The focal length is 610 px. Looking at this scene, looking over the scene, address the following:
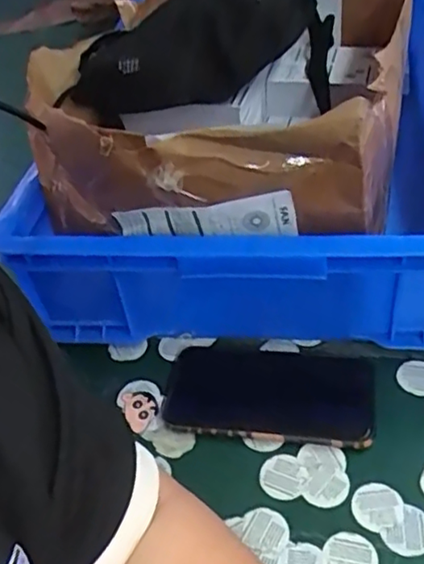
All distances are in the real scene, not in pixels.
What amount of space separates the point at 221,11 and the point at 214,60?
0.044 metres

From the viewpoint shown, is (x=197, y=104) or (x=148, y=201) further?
(x=197, y=104)

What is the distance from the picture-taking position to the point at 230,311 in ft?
1.600

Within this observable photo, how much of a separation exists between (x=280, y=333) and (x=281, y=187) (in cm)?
13.9

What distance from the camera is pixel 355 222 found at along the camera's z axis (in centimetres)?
43.5

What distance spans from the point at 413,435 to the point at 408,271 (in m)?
0.120

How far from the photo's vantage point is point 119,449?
332 millimetres

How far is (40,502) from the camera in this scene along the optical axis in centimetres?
27.2

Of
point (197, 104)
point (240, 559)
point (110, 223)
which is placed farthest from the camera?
point (197, 104)

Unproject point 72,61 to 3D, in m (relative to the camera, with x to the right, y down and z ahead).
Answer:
(-0.137, -0.217, 0.598)

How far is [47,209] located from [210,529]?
296 mm

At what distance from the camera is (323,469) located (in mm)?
435

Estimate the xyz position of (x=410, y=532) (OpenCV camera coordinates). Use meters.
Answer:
(0.130, 0.163, 0.399)

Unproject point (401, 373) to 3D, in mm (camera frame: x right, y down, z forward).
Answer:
(150, 72, 480)

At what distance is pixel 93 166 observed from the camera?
446 mm

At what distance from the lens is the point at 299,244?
428mm

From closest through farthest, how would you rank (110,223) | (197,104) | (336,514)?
(336,514), (110,223), (197,104)

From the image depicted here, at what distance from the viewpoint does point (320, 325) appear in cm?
49.4

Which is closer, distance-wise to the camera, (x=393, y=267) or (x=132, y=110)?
(x=393, y=267)

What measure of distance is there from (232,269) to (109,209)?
0.103m

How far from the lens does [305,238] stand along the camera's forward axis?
0.428 metres

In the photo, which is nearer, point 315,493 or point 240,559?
point 240,559

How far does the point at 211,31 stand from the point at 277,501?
41.0 cm
